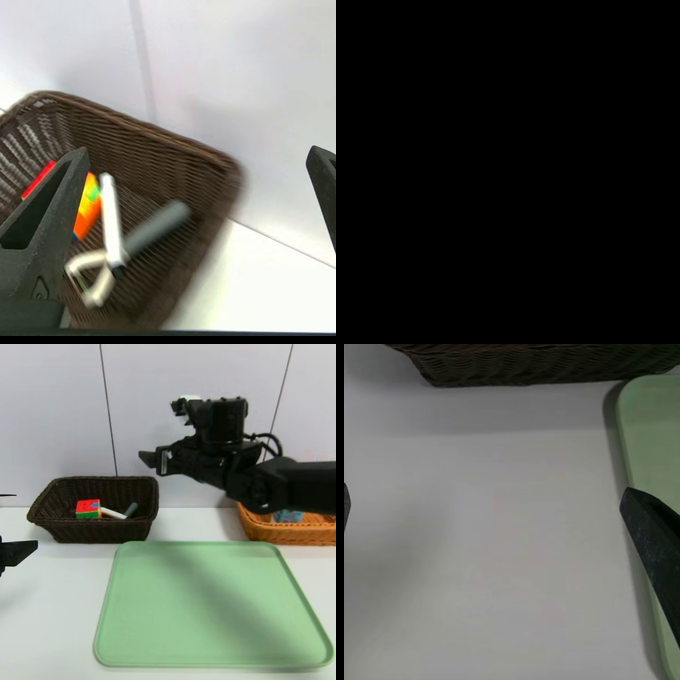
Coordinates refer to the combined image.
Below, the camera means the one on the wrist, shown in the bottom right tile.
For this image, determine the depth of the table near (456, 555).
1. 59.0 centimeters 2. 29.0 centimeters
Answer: 2
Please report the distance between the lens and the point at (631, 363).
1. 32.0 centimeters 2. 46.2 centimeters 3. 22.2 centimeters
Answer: 1
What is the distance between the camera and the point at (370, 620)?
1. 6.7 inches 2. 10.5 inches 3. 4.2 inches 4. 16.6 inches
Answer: 2
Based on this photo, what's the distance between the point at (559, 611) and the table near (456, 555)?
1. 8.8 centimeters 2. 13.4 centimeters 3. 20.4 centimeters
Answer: 1
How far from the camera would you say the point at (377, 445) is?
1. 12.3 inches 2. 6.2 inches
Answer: 1
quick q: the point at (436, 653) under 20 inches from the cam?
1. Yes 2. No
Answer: 1
